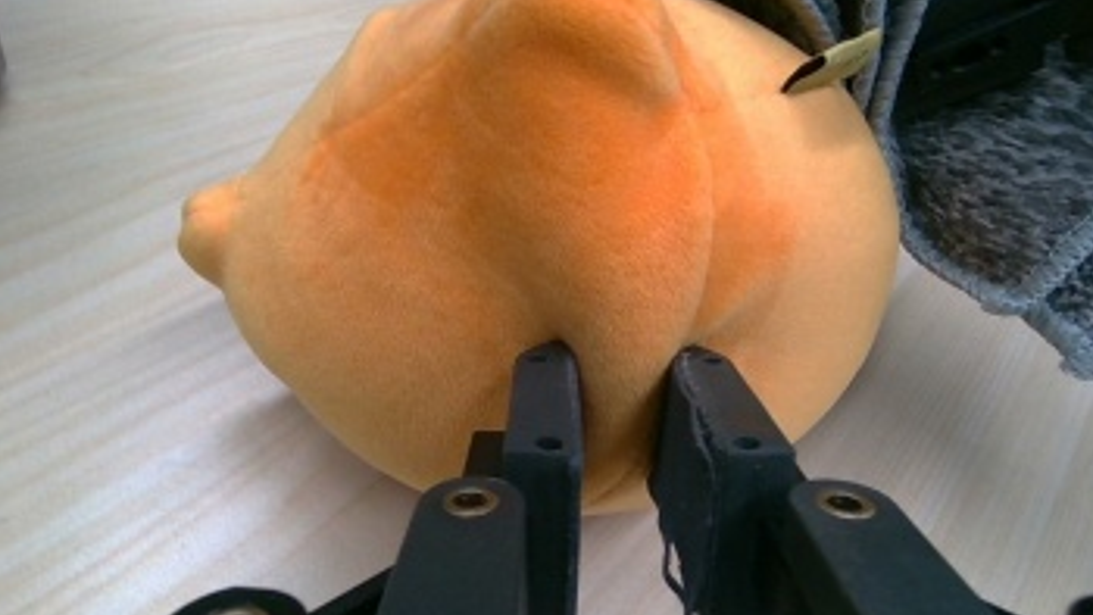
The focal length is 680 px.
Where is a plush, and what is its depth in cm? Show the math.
Location: (548, 173)
Edges: (361, 452), (774, 39)
Apparent size = sqrt((774 - 361)^2 + (452 - 39)^2) = 584 px
Actual size: about 10.1 cm
Depth = focal length * actual size / apparent size = 680 * 10.1 / 584 = 11.8 cm
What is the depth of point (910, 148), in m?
0.143
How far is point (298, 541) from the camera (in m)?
0.154
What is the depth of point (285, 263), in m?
0.115
